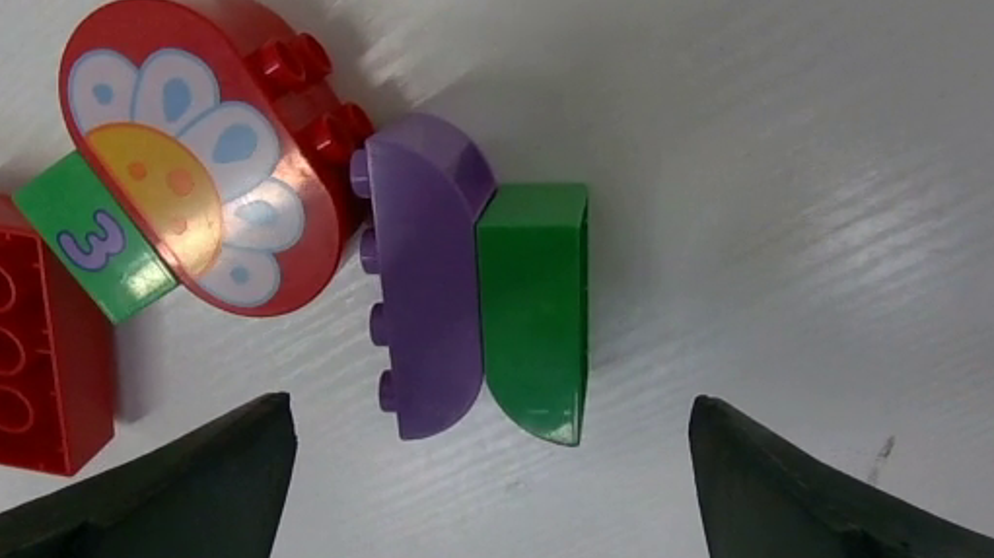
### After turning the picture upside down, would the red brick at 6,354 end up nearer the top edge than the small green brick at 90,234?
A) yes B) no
A

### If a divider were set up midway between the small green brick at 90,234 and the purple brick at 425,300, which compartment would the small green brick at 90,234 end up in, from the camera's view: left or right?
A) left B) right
A

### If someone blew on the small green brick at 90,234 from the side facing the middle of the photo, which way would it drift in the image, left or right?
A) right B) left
B

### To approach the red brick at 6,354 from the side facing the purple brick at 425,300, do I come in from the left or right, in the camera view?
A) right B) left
A

